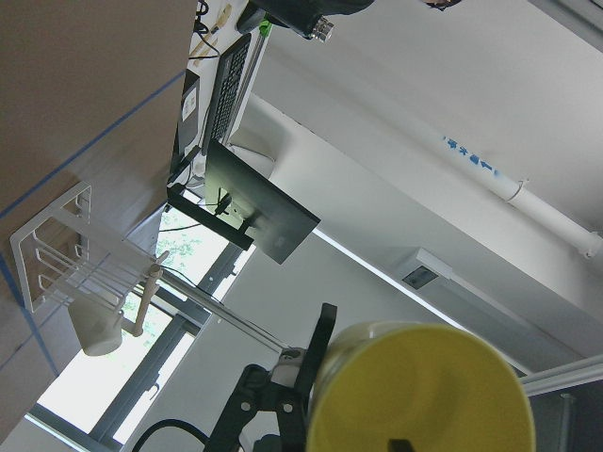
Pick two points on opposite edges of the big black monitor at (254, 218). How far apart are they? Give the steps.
Real size ≈ 31.1 cm
Endpoints: (205, 181), (294, 249)
Apparent size = sqrt((294 - 205)^2 + (249 - 181)^2) = 112 px
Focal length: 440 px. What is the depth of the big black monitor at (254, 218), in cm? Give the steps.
Depth = focal length * real size / apparent size = 440 * 31.1 / 112 = 122.2 cm
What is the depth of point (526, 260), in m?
2.46
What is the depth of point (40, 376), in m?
1.01
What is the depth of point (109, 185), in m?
0.74
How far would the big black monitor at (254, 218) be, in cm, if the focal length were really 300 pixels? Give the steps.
Depth = focal length * real size / apparent size = 300 * 31.1 / 112 = 83.3 cm
